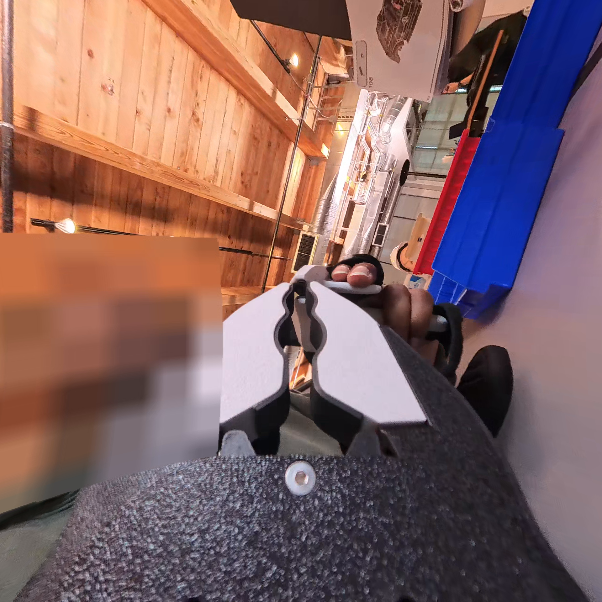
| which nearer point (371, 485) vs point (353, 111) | Point (371, 485). |
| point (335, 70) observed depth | 3.93 m. |
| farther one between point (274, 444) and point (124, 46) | Point (124, 46). |
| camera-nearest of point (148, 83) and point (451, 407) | Point (451, 407). |
